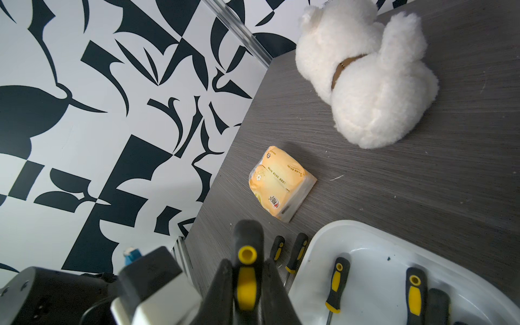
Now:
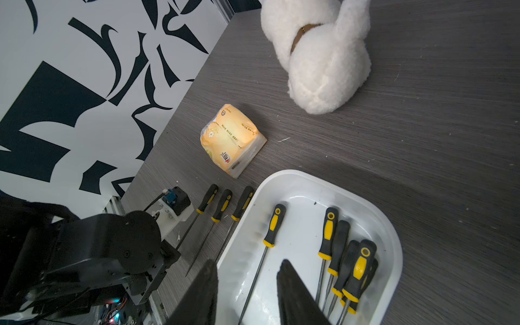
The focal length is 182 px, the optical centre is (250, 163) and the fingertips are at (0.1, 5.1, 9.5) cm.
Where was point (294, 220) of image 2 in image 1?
[362, 280]
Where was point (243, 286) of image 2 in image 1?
out of view
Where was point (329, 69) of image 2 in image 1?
[380, 101]
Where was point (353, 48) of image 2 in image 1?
[407, 74]
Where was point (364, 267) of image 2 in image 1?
out of view
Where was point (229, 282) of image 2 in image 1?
out of view
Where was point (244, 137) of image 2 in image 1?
[291, 179]
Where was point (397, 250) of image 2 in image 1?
out of view
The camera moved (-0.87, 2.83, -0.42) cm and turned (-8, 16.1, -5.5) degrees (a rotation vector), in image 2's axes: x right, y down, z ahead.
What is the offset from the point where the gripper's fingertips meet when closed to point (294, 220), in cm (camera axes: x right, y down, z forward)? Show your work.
In image 1: (362, 280)
Lens distortion: small, but non-square pixels can throw off triangulation
Estimated depth ≈ 27.2 cm
Right of the camera ≈ 6.6 cm
Down from the camera ≈ 7.9 cm
Offset = (right, down, depth) - fingertips = (6.6, 7.9, 27.2) - (0.1, 5.1, 9.5) = (6.5, 2.8, 17.7) cm
Between the fingers? no
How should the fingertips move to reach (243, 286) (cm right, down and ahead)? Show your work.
In image 1: out of view, so can't triangulate
Estimated depth ≈ 27.4 cm
Right of the camera ≈ -1.0 cm
Down from the camera ≈ 17.3 cm
Offset = (right, down, depth) - fingertips = (-1.0, 17.3, 27.4) - (0.1, 5.1, 9.5) = (-1.1, 12.2, 17.9) cm
Between the fingers? no
